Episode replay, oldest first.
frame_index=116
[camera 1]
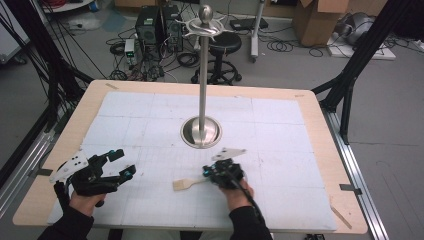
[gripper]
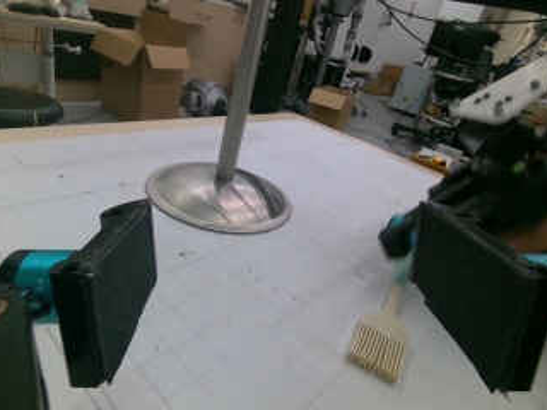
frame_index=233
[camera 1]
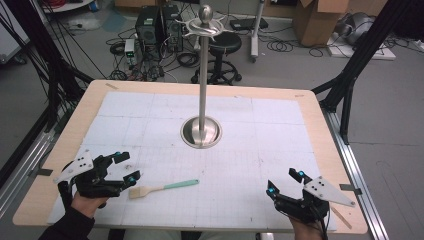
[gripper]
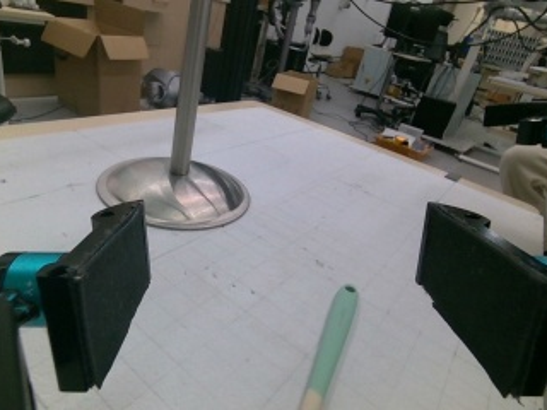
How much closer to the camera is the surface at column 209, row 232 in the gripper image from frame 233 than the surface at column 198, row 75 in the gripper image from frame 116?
2652 millimetres.

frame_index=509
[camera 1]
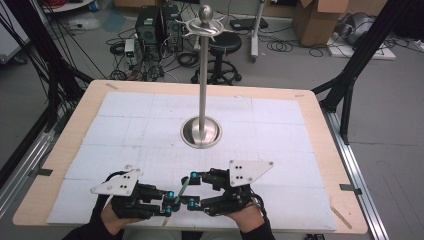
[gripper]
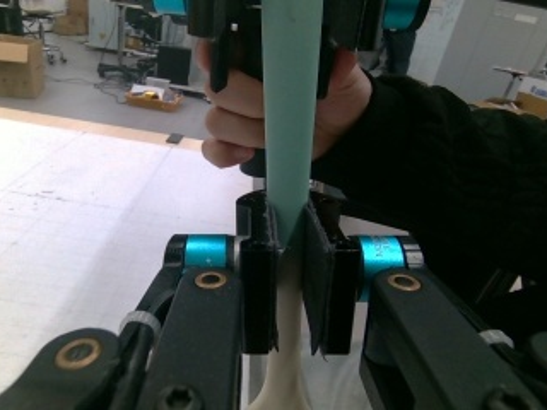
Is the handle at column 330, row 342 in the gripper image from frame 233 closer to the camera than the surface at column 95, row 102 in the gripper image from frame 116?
Yes.

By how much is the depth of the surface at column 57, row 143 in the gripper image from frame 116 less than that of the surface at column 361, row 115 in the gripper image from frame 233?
3276 millimetres.

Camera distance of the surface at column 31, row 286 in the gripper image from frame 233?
Roughly 70 millimetres.

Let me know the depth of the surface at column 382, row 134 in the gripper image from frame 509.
Roughly 268 millimetres.

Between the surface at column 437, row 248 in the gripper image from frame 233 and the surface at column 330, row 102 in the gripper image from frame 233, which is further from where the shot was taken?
The surface at column 330, row 102 in the gripper image from frame 233.

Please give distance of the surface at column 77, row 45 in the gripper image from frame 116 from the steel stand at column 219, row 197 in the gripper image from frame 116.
Roughly 2367 millimetres.

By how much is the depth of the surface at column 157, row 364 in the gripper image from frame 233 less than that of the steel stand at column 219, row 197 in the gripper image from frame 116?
159 millimetres.

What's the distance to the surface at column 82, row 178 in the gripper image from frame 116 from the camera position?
Roughly 341 millimetres.

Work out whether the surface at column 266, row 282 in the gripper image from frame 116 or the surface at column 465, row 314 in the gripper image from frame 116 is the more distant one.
The surface at column 266, row 282 in the gripper image from frame 116.

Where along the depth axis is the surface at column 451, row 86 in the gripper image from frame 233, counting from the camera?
Roughly 3468 millimetres.

